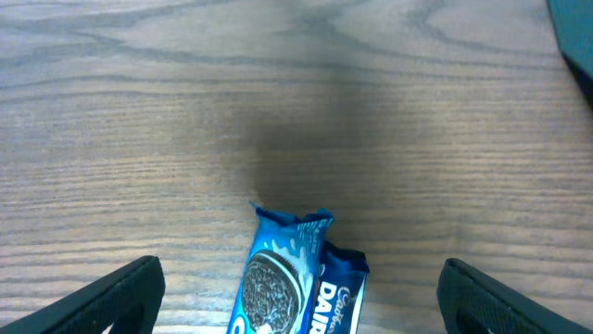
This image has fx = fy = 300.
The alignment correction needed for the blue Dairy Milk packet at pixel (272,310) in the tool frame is 1 inch left and 3 inches down.
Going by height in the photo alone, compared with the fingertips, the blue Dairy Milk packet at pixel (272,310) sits lower.
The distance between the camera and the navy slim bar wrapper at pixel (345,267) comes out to 7 inches.
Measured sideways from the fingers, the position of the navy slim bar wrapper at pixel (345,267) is 1 inch right.
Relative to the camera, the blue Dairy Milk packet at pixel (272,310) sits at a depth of 7 inches.
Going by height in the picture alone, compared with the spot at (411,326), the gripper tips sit higher.
